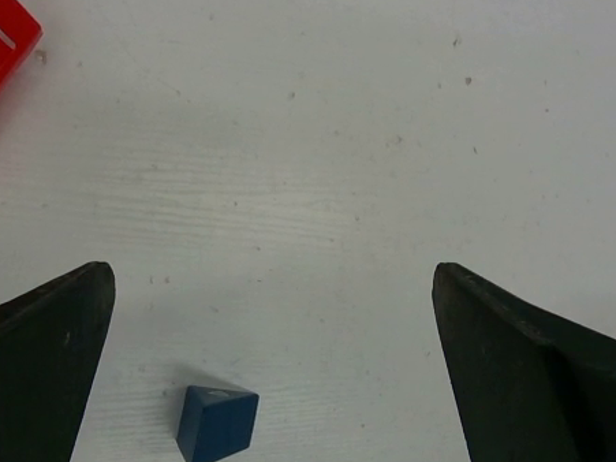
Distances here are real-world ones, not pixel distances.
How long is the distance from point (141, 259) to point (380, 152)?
0.508ft

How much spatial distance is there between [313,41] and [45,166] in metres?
0.164

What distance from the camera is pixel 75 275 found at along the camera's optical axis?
131 mm

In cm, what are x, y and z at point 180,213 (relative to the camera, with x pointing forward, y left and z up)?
(28.1, 6.7, 0.9)

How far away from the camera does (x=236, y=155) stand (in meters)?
0.293

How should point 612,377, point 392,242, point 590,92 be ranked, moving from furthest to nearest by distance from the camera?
1. point 590,92
2. point 392,242
3. point 612,377

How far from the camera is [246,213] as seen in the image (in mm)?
294

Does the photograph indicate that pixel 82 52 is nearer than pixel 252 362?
Yes

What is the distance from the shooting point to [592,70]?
1.319 ft

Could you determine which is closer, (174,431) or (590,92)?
(174,431)

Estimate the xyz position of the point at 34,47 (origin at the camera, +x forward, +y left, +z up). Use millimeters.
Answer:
(254, 134, 90)

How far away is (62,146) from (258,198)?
10.4 cm

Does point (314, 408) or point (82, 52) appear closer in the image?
point (82, 52)

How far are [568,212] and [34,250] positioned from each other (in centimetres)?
35.0

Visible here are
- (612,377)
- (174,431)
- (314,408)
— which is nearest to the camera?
(612,377)

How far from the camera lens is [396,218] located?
1.089 ft

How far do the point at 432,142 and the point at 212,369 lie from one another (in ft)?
0.637

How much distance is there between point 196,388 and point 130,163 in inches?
4.75

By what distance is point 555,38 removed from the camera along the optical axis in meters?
0.387

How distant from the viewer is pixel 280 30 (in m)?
0.304

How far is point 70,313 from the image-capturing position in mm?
122

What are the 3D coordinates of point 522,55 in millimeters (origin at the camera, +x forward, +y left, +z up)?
(375, -152, 125)

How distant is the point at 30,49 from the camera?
9.10 inches
